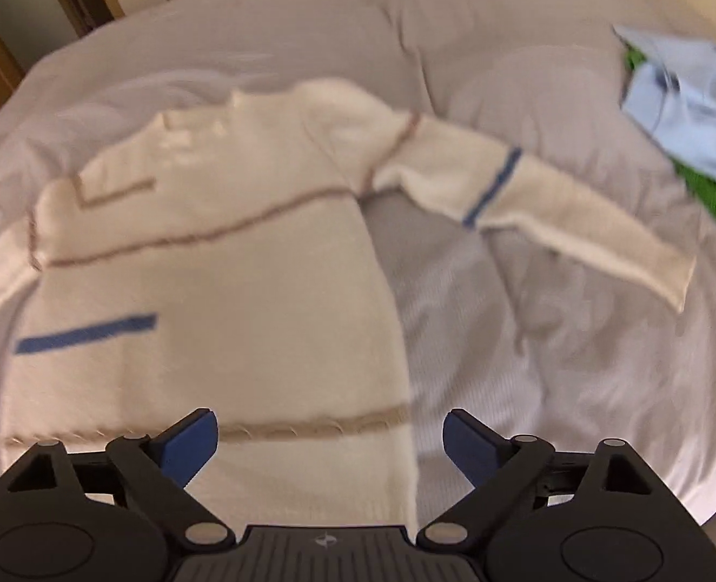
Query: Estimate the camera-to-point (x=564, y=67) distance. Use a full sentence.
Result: The distance between the lens and point (x=564, y=67) is 42.2 cm.
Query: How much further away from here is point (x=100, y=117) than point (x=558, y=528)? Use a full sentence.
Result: Point (x=100, y=117) sits deeper in the scene than point (x=558, y=528), by 50.3 cm.
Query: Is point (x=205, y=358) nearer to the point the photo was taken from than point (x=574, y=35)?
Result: yes
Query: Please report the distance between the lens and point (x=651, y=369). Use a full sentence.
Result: From the lens, point (x=651, y=369) is about 28.7 cm away.
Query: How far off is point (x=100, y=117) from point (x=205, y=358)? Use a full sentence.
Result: The real-world distance between point (x=205, y=358) and point (x=100, y=117) is approximately 53.5 cm.
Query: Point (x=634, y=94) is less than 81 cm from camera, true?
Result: yes
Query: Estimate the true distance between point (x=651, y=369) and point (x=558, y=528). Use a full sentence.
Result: The segment joining point (x=651, y=369) and point (x=558, y=528) has a length of 33.0 cm.
